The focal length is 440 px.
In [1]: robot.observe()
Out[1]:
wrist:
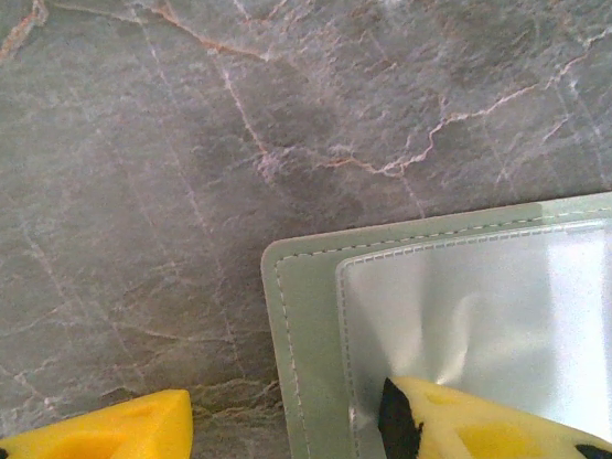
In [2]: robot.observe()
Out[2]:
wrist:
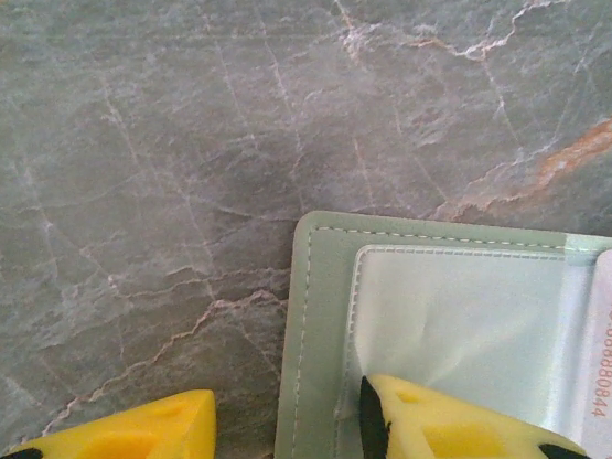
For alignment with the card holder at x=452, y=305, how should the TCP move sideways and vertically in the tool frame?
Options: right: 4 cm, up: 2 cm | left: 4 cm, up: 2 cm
right: 4 cm, up: 2 cm
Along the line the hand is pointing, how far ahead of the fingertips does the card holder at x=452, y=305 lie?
1 cm
